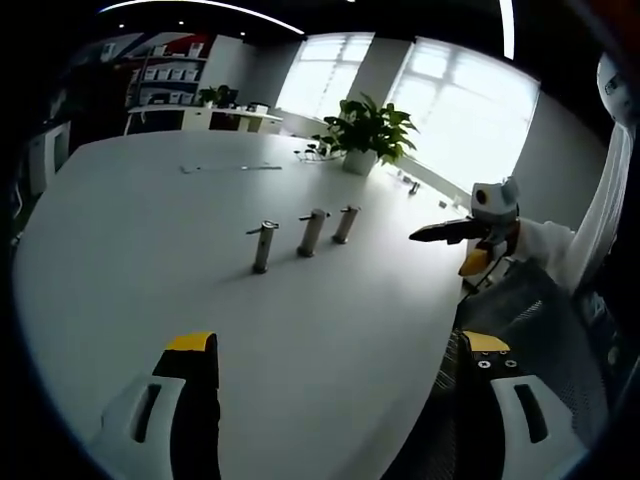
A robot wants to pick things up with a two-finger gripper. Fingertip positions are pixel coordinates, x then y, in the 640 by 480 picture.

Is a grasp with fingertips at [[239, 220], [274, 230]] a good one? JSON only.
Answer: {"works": false, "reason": "misses"}

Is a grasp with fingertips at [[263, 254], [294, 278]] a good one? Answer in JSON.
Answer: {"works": false, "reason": "finger_hits_object"}

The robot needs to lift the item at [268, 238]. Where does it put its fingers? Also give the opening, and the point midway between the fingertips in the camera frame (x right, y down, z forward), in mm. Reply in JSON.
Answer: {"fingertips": [[251, 238], [278, 257]], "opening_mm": 41, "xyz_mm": [-75, 3, 224]}

